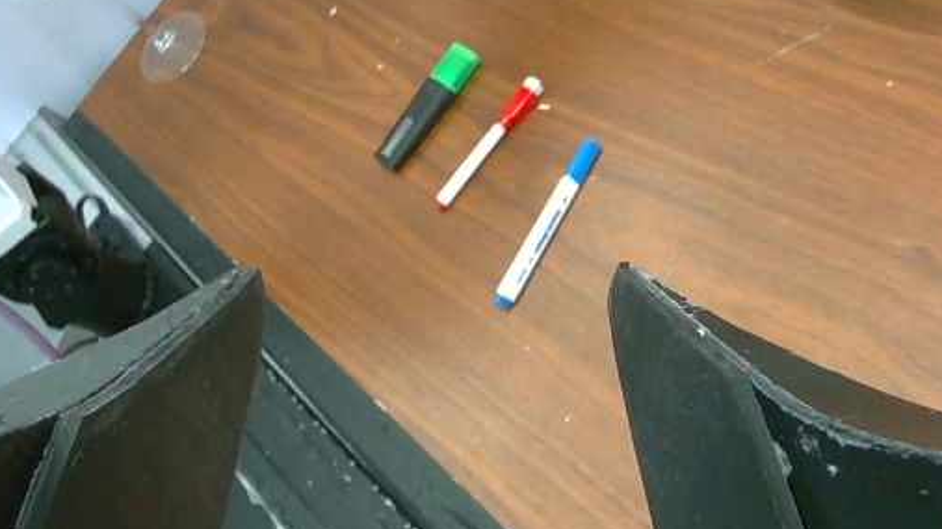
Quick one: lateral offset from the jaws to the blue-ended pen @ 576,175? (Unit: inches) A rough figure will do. 3 to the right
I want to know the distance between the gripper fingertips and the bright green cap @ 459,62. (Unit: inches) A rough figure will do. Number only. 16
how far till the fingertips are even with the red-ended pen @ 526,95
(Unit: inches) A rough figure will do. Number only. 12
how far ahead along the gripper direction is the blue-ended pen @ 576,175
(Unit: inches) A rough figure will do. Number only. 9
